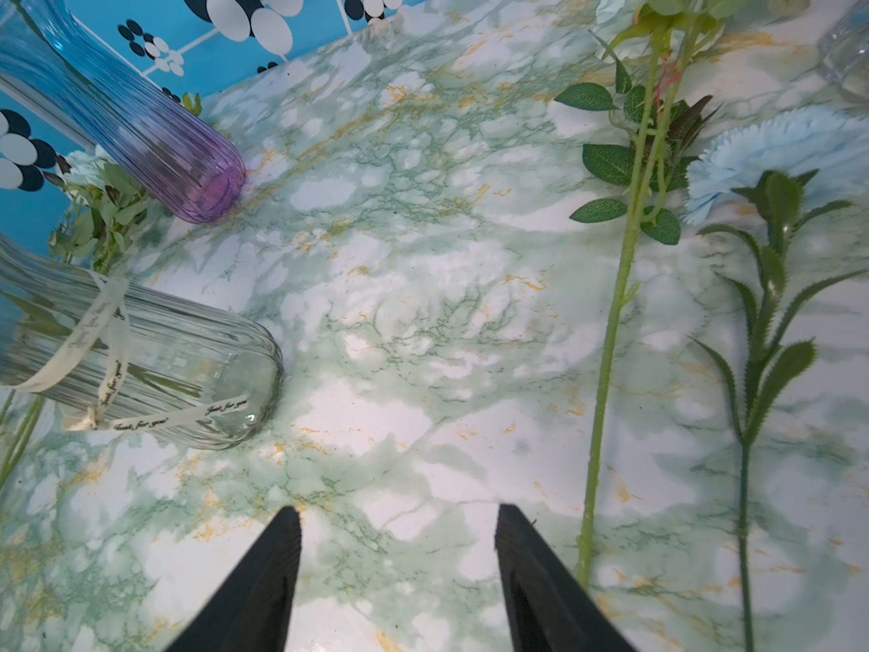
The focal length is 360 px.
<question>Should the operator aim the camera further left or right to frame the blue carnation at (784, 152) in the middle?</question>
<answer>right</answer>
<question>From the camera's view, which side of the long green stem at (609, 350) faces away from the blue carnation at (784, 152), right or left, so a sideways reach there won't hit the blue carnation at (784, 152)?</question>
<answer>left</answer>
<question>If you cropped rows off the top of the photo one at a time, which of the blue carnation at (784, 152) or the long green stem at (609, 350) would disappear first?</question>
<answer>the blue carnation</answer>
